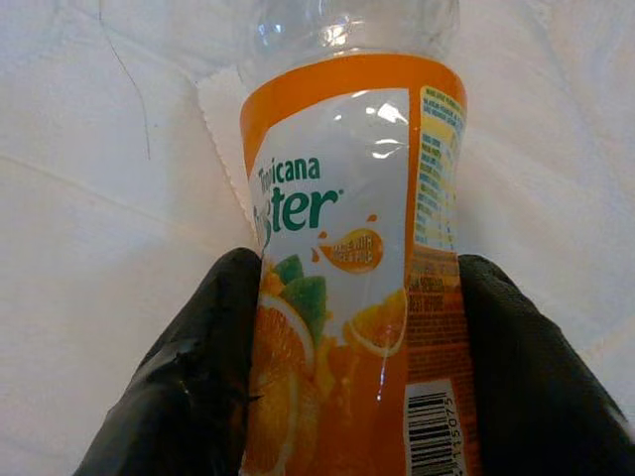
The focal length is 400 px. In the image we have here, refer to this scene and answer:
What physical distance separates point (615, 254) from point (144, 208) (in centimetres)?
14.1

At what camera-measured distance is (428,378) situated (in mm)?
70

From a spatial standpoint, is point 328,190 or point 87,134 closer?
point 328,190

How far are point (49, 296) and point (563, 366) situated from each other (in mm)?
117

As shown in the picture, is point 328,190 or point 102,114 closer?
point 328,190

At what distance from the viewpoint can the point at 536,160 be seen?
0.13 meters

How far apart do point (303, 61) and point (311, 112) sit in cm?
1.3

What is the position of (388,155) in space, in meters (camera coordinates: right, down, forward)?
(0.014, -0.016, 0.077)

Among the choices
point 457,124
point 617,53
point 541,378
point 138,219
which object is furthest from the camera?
point 617,53

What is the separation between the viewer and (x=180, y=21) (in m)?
0.12

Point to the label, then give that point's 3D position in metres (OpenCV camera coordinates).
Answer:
[347,228], at (0.006, -0.002, 0.076)

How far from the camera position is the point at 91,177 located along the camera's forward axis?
0.12 metres

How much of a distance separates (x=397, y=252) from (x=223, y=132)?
7.0 centimetres

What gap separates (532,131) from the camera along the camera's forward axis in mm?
132

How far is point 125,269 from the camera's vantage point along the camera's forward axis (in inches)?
4.39

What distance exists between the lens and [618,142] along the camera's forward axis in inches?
5.26

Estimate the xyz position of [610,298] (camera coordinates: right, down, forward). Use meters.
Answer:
(0.088, 0.018, 0.122)

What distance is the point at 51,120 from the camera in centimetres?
11.8
